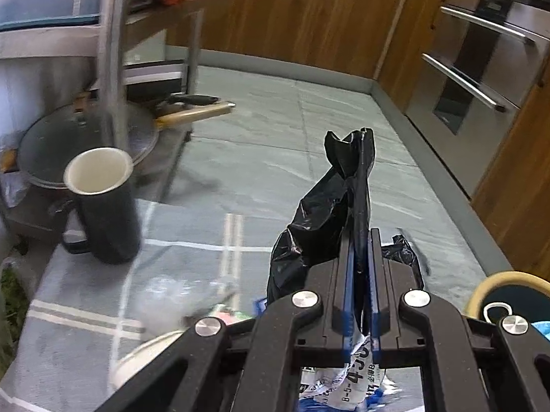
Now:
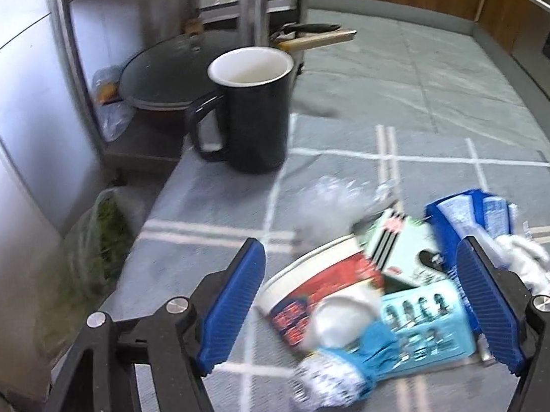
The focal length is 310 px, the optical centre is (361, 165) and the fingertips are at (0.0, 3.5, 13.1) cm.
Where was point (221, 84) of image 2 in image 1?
[71, 190]
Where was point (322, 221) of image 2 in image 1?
[154, 317]
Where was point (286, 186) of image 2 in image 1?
[137, 277]
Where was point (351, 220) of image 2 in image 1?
[182, 315]
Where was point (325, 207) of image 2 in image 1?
[156, 306]
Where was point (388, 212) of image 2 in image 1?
[219, 307]
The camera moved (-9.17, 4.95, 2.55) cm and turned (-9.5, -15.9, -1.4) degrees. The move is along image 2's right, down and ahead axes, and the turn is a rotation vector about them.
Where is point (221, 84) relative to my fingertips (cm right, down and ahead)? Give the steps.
Same point in image 1: (71, 190)
Lens distortion: too large to triangulate
Depth by eye ≈ 24.2 cm
Right of the camera ≈ -12.1 cm
Down from the camera ≈ -7.0 cm
Offset = (right, down, depth) - fingertips = (-12.1, -7.0, 24.2) - (0.0, 3.5, 13.1) = (-12.1, -10.5, 11.1) cm
Between the fingers? no
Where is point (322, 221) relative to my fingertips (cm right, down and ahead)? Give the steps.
Same point in image 1: (154, 317)
Lens distortion: too large to triangulate
Depth by eye ≈ 25.0 cm
Right of the camera = (x - centre x) * depth / focal length = (322 - 361) * 25.0 / 310 = -3.1 cm
Down from the camera = (y - centre y) * depth / focal length = (221 - 165) * 25.0 / 310 = 4.5 cm
Offset = (right, down, depth) - fingertips = (-3.1, 4.5, 25.0) - (0.0, 3.5, 13.1) = (-3.1, 1.0, 11.9) cm
Between the fingers? no
